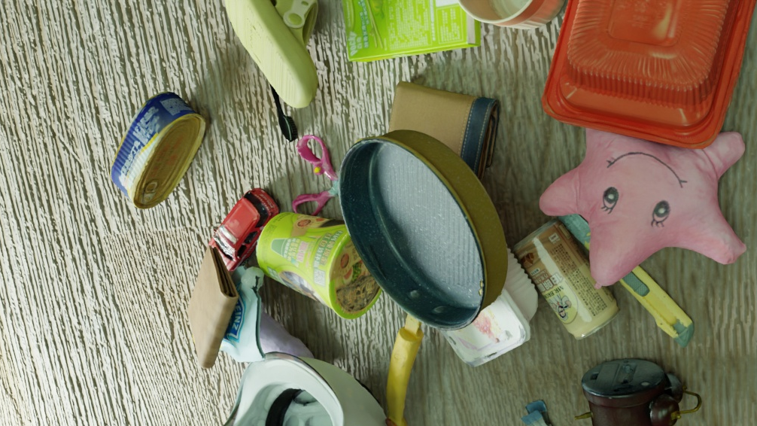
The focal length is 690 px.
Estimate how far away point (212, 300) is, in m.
0.797
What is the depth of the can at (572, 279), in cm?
70.3
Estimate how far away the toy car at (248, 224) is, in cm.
84.6
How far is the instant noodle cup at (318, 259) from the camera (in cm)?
78.2
